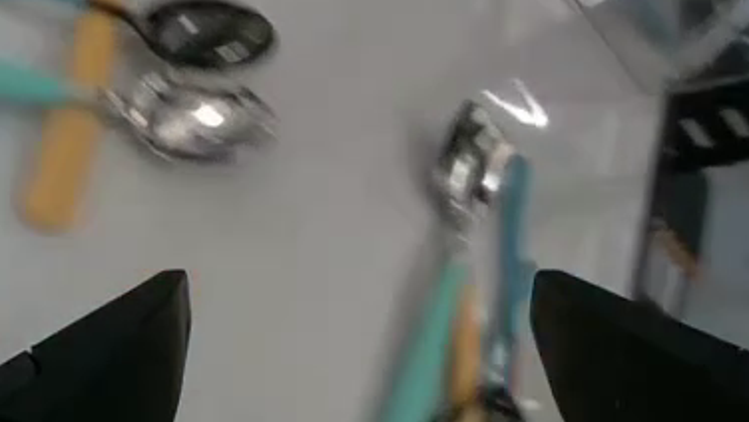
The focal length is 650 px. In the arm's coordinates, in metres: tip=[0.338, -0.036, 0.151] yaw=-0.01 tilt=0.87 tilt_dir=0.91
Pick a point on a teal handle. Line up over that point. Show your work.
Teal handle: at (413, 403)
Going straight down, the gripper lands at: (76, 346)
Gap right in the picture ≈ 0.160 m
Gap up in the picture ≈ -0.020 m
Picture right, in the arm's axes = (cos(yaw), sin(yaw)) = (cos(-0.01), sin(-0.01)) = (1.000, -0.010)
Picture up, in the arm's axes = (-sin(yaw), cos(yaw)) = (0.010, 1.000)
Move = gap right × picture right + gap up × picture up = 0.160 × (1.000, -0.010) + (-0.020) × (0.010, 1.000) = (0.160, -0.022) m
Goal = tip + move = (0.338, -0.036) + (0.160, -0.022) = (0.498, -0.058) m
Distance to move = √(0.160² + (-0.022)²) = 0.162 m
Lined up before the move (within 0.02 m)? 0.162 ≥ 0.02, so no
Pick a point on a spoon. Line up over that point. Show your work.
Spoon: at (206, 32)
Going straight down, the gripper lands at: (76, 346)
Gap right in the picture ≈ 0.025 m
Gap up in the picture ≈ 0.118 m
Picture right, in the arm's axes = (cos(yaw), sin(yaw)) = (cos(-0.01), sin(-0.01)) = (1.000, -0.010)
Picture up, in the arm's axes = (-sin(yaw), cos(yaw)) = (0.010, 1.000)
Move = gap right × picture right + gap up × picture up = 0.025 × (1.000, -0.010) + 0.118 × (0.010, 1.000) = (0.026, 0.118) m
Goal = tip + move = (0.338, -0.036) + (0.026, 0.118) = (0.364, 0.082) m
Distance to move = √(0.026² + 0.118²) = 0.121 m
Lined up before the move (within 0.02 m)? 0.121 ≥ 0.02, so no
